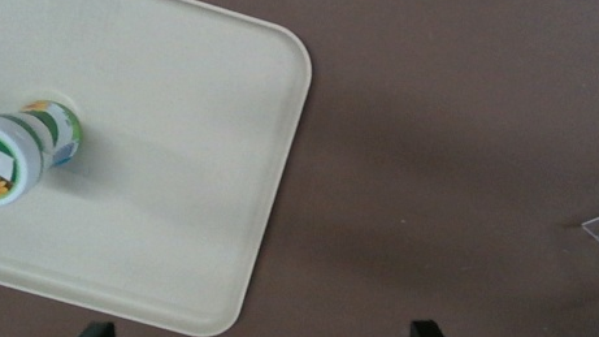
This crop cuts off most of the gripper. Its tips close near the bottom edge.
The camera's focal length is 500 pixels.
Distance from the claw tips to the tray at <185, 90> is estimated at ten inches.
